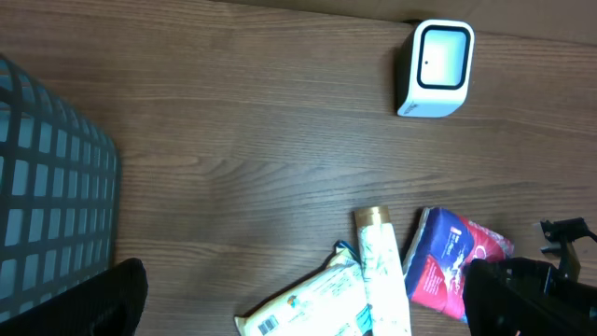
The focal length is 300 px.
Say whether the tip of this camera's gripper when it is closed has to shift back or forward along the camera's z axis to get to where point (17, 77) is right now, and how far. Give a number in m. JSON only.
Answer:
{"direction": "forward", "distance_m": 0.150}

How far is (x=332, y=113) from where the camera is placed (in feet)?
1.564

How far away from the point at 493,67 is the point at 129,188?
617 mm

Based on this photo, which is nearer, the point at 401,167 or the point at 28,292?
the point at 28,292

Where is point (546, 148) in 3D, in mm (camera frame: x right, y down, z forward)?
(415, -33, 505)

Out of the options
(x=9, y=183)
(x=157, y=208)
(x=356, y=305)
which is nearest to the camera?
(x=9, y=183)

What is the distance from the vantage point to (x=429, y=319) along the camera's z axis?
45.0 cm

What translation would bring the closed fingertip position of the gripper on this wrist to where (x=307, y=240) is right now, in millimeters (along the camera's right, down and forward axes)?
(11, 72, 353)

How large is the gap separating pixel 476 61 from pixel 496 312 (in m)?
0.548

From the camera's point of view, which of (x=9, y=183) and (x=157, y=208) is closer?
(x=9, y=183)

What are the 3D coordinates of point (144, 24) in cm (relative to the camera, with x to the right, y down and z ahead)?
(-24.3, -22.3, 46.6)

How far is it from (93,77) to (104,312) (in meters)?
0.487

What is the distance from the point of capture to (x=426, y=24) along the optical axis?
1.341 ft

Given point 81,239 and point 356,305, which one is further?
point 356,305

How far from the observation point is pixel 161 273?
422 mm

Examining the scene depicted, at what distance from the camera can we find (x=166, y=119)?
0.451 metres

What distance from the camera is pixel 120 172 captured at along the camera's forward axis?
1.413 ft

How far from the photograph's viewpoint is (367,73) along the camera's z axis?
1.612ft

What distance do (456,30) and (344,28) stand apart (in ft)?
0.558

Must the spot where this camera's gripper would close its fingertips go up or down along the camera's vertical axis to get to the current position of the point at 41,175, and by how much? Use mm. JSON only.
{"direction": "up", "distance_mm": 28}

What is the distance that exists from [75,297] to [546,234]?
477 millimetres

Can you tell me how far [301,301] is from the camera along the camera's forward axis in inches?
15.74

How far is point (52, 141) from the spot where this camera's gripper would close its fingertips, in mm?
298

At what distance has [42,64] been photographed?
443mm

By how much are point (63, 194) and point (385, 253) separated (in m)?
0.375

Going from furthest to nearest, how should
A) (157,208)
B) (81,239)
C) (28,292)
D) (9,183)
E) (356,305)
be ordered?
(157,208) > (356,305) > (81,239) > (28,292) > (9,183)

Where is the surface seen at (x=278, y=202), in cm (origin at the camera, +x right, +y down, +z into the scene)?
(-3.2, 5.0, 45.1)
